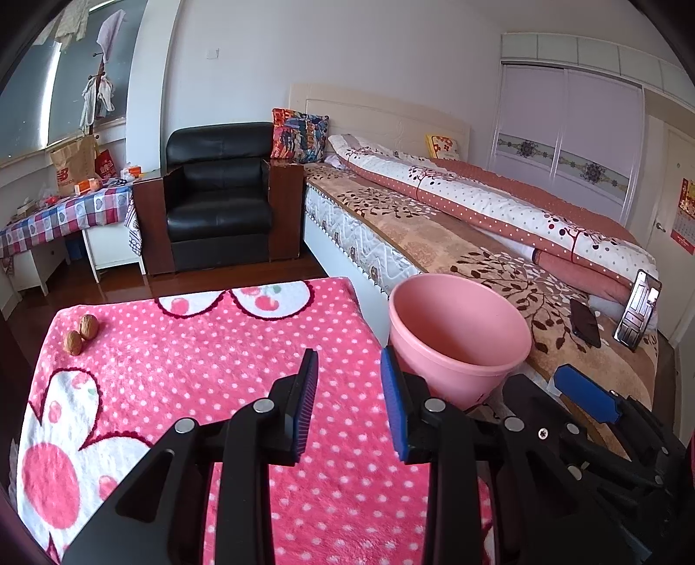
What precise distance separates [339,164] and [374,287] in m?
1.05

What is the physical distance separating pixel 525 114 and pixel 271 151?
2636mm

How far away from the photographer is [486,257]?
22.77 inches

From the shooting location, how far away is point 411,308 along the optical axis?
440 millimetres

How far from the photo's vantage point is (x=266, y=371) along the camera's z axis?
27.9cm

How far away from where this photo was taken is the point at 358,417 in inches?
9.59

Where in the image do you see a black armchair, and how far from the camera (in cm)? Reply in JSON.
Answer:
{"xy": [217, 196], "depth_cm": 131.0}

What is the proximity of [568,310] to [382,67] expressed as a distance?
220.5 cm

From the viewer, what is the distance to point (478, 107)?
6.979 feet

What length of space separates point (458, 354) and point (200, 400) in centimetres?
45.3

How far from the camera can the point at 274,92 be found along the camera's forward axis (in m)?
1.49

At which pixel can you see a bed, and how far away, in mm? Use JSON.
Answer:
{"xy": [435, 226], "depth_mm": 731}

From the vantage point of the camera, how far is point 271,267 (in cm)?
142.6

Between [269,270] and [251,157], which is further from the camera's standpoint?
[251,157]

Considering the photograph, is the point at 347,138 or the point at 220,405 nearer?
the point at 220,405

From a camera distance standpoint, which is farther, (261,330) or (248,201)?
(248,201)

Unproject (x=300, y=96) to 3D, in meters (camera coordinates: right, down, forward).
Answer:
(-0.336, -1.327, 1.510)

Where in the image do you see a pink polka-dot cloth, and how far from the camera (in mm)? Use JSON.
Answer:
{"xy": [209, 374], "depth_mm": 259}

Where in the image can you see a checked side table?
[57,213]

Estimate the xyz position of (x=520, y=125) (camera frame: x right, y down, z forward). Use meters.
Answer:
(1.870, -1.748, 2.071)

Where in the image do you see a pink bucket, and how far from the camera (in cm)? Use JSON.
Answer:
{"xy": [461, 335], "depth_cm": 47.5}

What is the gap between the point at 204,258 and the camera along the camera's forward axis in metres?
1.26
